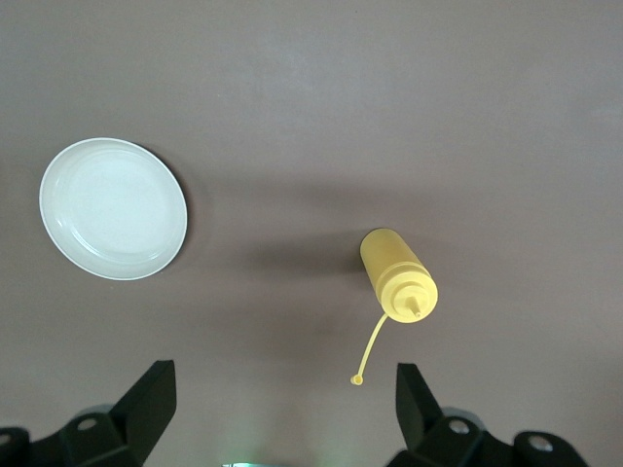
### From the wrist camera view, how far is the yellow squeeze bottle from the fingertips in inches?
Approximately 9.9 in

